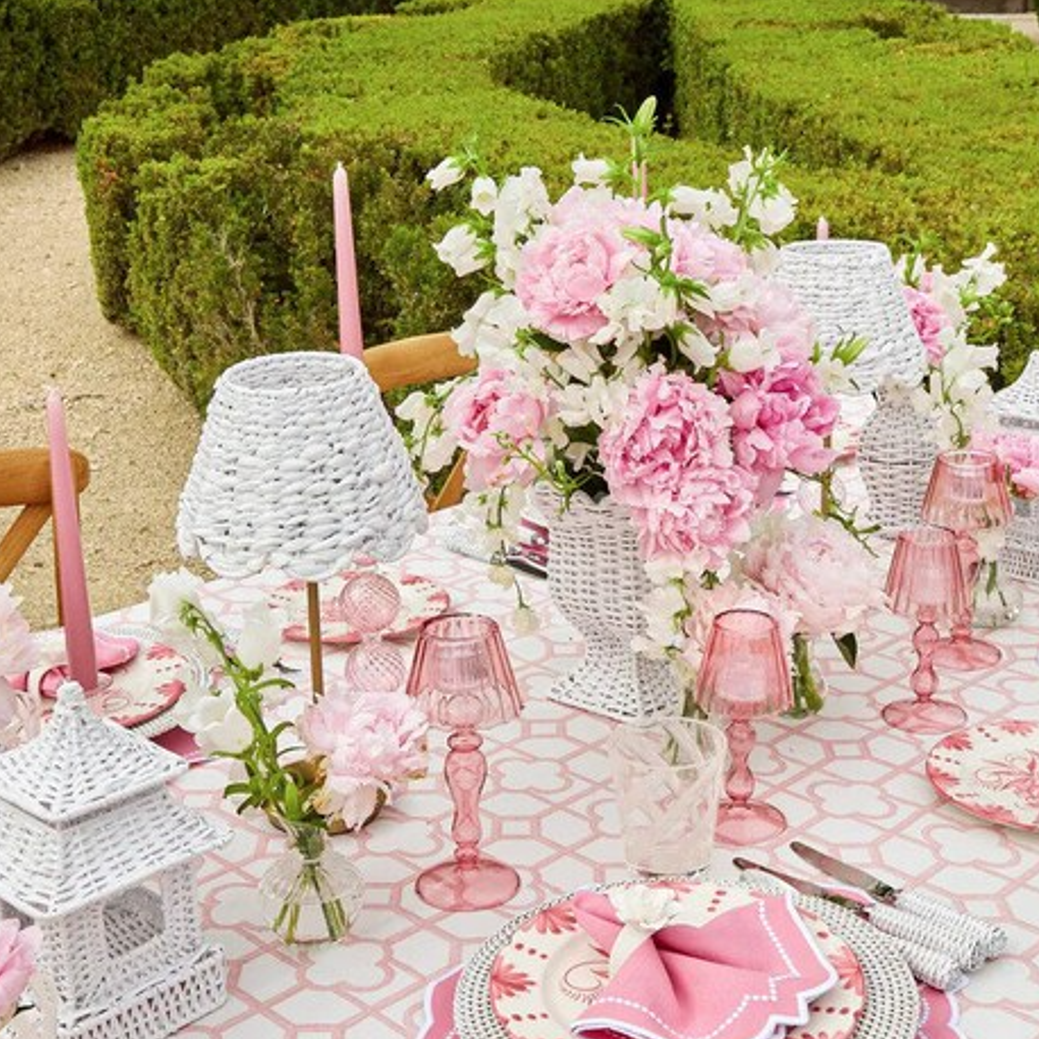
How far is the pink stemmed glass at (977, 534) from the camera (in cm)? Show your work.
Endpoints: (965, 450), (970, 670)
Physical span ≈ 29.2 cm
Span in pixels = √((970 - 965)² + (670 - 450)²) = 220 px
Focal length ≈ 1780 px
Distance = focal length · physical span / span in pixels = 1780 · 29.2 / 220 = 236.3 cm
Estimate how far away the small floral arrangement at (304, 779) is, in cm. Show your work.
Endpoints: (179, 571), (339, 940)
Physical span ≈ 40.1 cm
Span in pixels = √((339 - 179)² + (940 - 571)²) = 402 px
Distance = focal length · physical span / span in pixels = 1780 · 40.1 / 402 = 177.6 cm
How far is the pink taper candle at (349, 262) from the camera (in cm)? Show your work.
Endpoints: (338, 163), (354, 359)
Physical span ≈ 22.5 cm
Span in pixels = √((354 - 338)² + (359 - 163)²) = 197 px
Distance = focal length · physical span / span in pixels = 1780 · 22.5 / 197 = 203.3 cm
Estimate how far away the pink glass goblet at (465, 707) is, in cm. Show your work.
Endpoints: (460, 612), (471, 913)
Physical span ≈ 31.4 cm
Span in pixels = √((471 - 460)² + (913 - 612)²) = 301 px
Distance = focal length · physical span / span in pixels = 1780 · 31.4 / 301 = 185.7 cm
